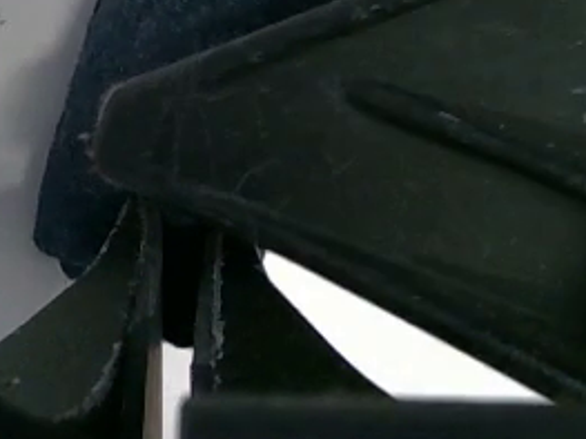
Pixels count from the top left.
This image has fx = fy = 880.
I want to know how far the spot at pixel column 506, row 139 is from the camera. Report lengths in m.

0.108 metres

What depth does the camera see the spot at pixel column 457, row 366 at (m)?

0.295 metres

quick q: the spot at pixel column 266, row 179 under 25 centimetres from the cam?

yep

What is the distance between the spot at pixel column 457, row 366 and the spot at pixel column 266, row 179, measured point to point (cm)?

19.7 centimetres

